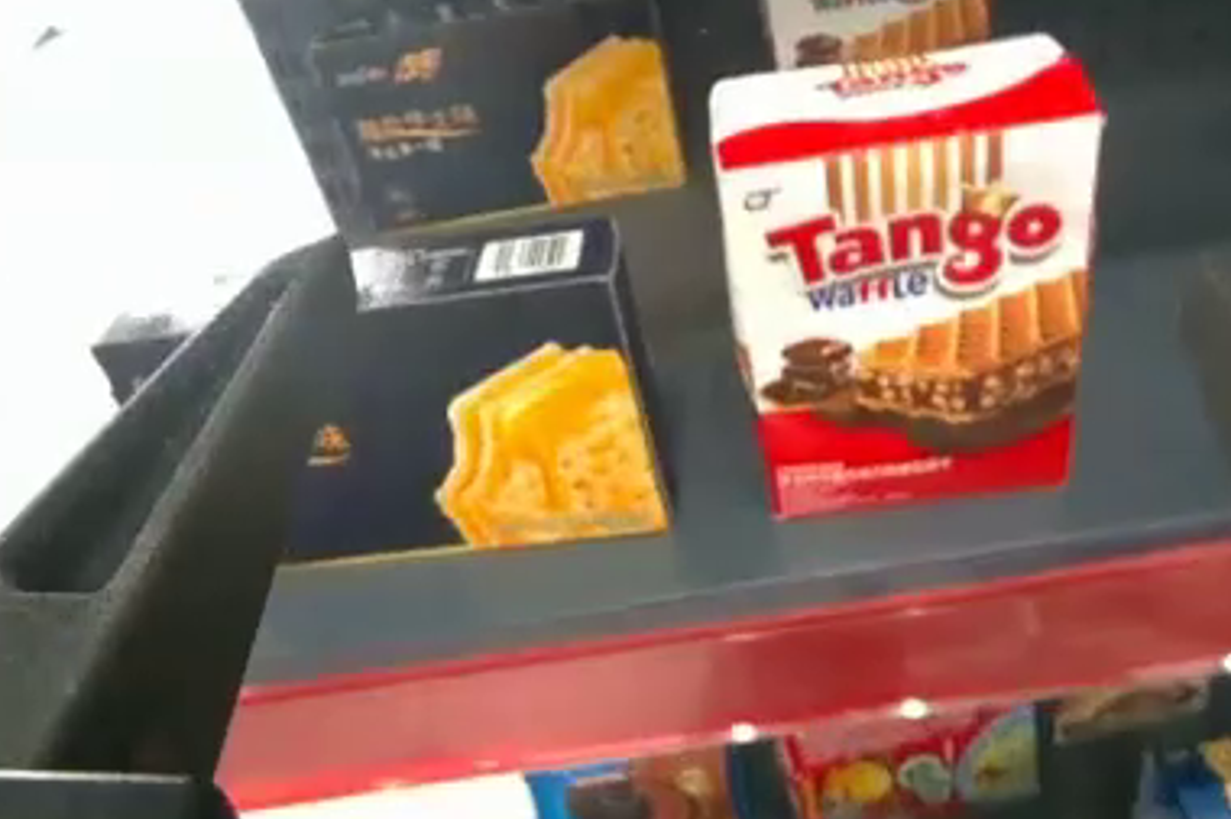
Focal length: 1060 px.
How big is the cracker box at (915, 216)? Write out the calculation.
Real size ≈ 13.9 cm
Endpoints: (898, 62), (948, 493)
Apparent size = √((948 − 898)² + (493 − 62)²) = 434 px
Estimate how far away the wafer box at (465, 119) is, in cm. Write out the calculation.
Real size ≈ 18.1 cm
Endpoints: (310, 148), (667, 82)
Apparent size = √((667 − 310)² + (148 − 82)²) = 363 px
Depth = focal length × real size ÷ apparent size = 1060 × 18.1 ÷ 363 = 52.9 cm
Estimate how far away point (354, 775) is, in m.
0.344
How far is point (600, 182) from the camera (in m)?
0.529
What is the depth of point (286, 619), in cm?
35.8
